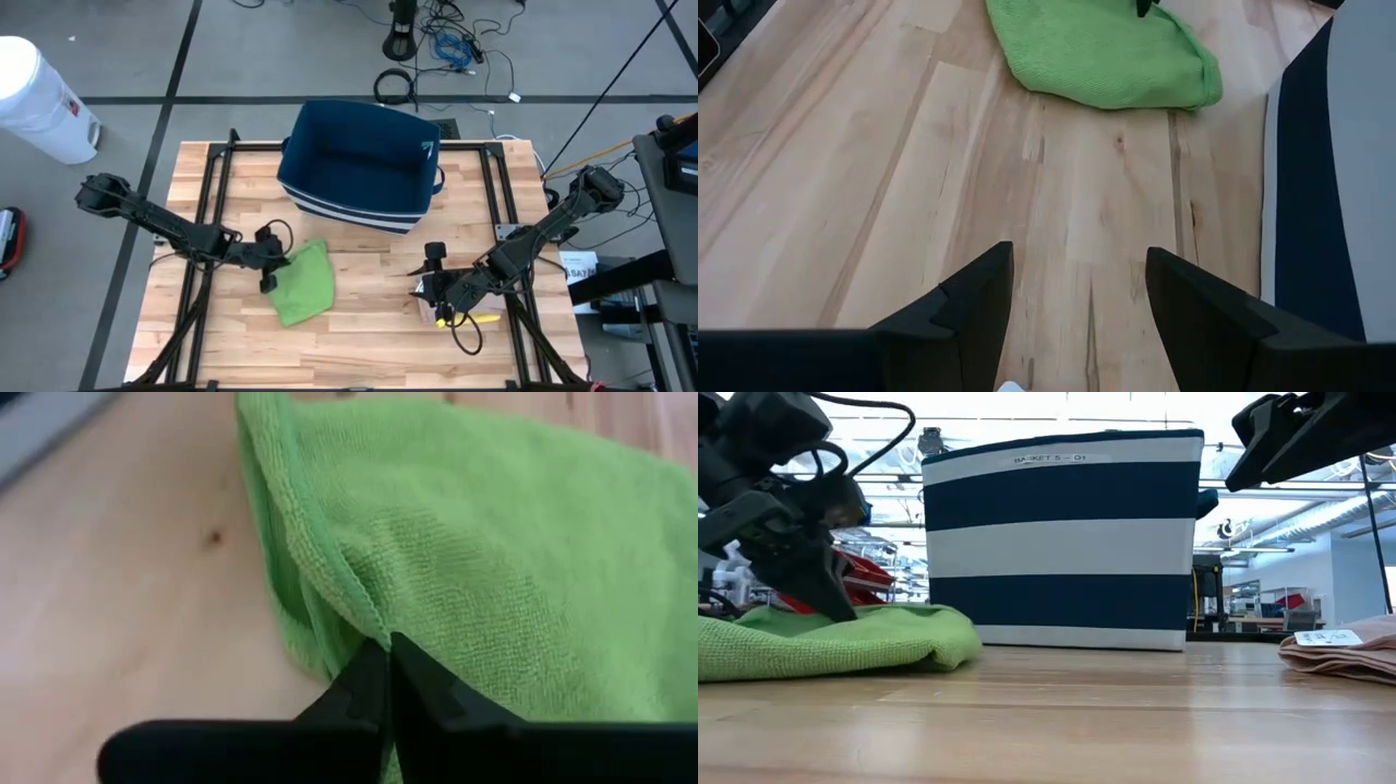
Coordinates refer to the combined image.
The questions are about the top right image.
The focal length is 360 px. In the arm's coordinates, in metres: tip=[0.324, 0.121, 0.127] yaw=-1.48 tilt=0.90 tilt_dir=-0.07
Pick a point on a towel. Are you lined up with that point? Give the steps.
Towel: pixel (1101, 49)
Going straight down, the gripper lands at: (1022, 331)
Error right in the image ≈ 0.063 m
Error up in the image ≈ 0.256 m
Image right, in the arm's axes = (cos(yaw), sin(yaw)) = (cos(-1.48), sin(-1.48)) = (0.091, -0.996)
Image up, in the arm's axes = (-sin(yaw), cos(yaw)) = (0.996, 0.091)
Move = error right × image right + error up × image up = 0.063 × (0.091, -0.996) + 0.256 × (0.996, 0.091) = (0.261, -0.039) m
Goal = tip + move = (0.324, 0.121) + (0.261, -0.039) = (0.585, 0.082) m
Length of the move = √(0.261² + (-0.039)²) = 0.264 m
Lined up (within 0.02 m)? 0.264 ≥ 0.02, so no
